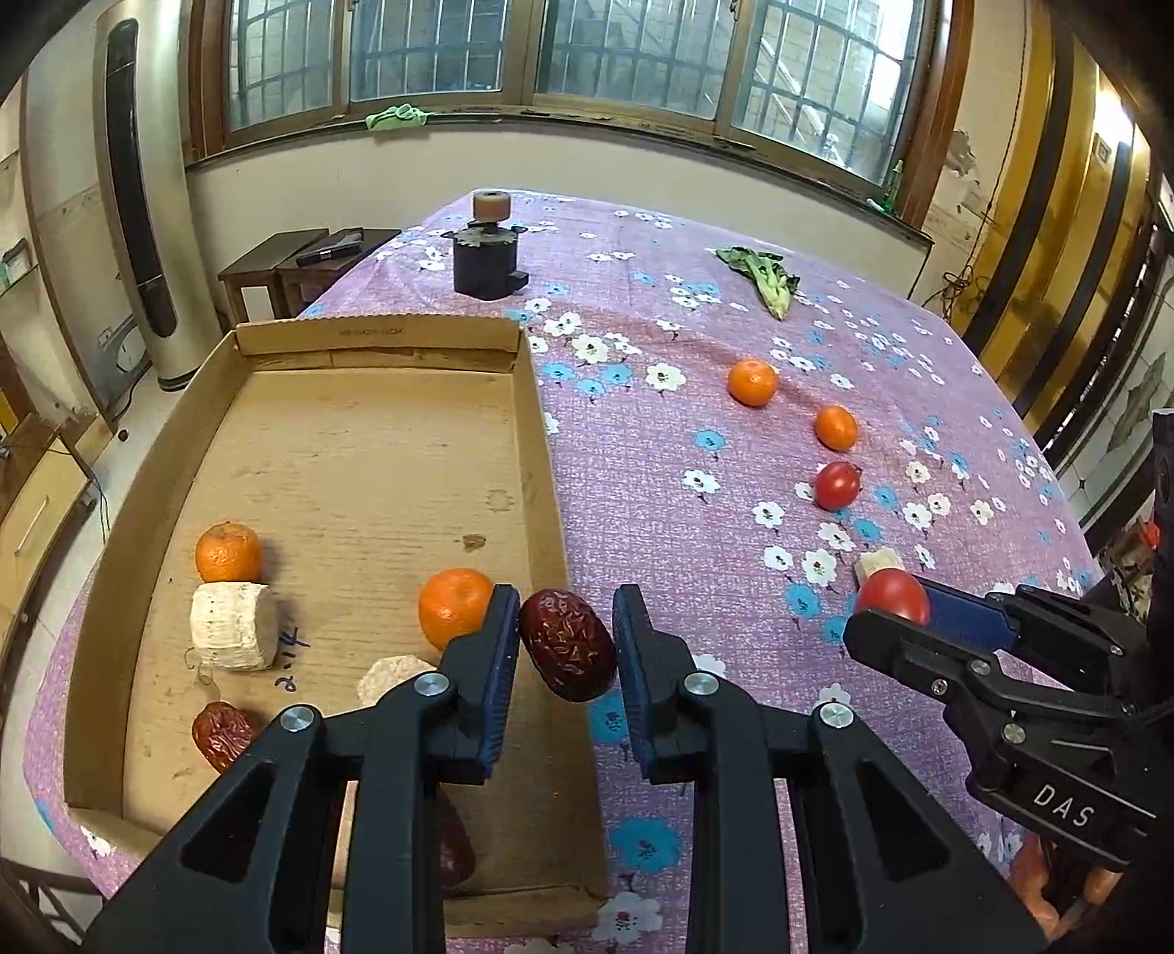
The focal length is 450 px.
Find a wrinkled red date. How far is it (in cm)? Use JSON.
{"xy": [569, 643], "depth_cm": 10.8}
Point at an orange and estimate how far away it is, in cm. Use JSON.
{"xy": [454, 601], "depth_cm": 15.7}
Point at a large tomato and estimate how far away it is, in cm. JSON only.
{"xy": [890, 588], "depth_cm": 11.6}
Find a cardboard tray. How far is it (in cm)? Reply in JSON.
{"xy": [381, 452], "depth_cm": 23.1}
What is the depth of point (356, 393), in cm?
25.9
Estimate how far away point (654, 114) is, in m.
1.026
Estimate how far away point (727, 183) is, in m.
1.056
